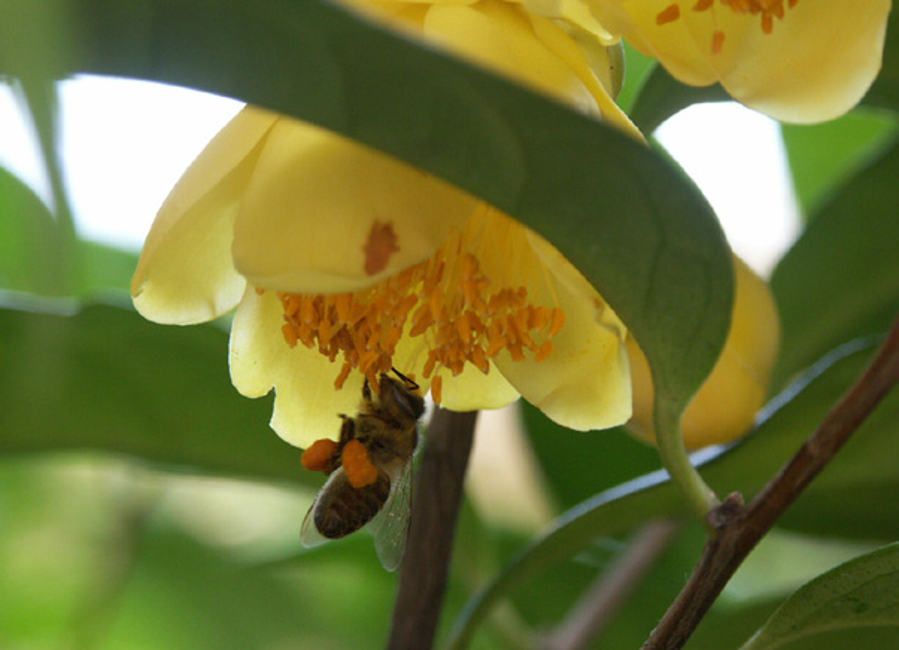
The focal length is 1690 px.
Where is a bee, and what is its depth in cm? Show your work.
Position in the image: (368, 471)
Opposite edges: (351, 532), (397, 371)
Apparent span = √((397 - 351)² + (532 - 371)²) = 167 px
Actual span ≈ 1.4 cm
Depth = focal length · actual span / apparent span = 1690 · 1.4 / 167 = 14.2 cm
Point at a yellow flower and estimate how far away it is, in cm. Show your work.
Position in the image: (728, 374)
Opposite edges: (652, 439), (774, 303)
Apparent span = √((774 - 652)² + (439 - 303)²) = 183 px
Actual span ≈ 1.6 cm
Depth = focal length · actual span / apparent span = 1690 · 1.6 / 183 = 14.8 cm
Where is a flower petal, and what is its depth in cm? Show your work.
Position in the image: (339, 213)
Opposite edges: (237, 216), (476, 204)
Apparent span = √((476 - 237)² + (216 - 204)²) = 239 px
Actual span ≈ 1.6 cm
Depth = focal length · actual span / apparent span = 1690 · 1.6 / 239 = 11.3 cm
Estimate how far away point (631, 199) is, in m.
0.107
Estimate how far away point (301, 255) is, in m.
0.116
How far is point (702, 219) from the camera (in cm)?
11.0
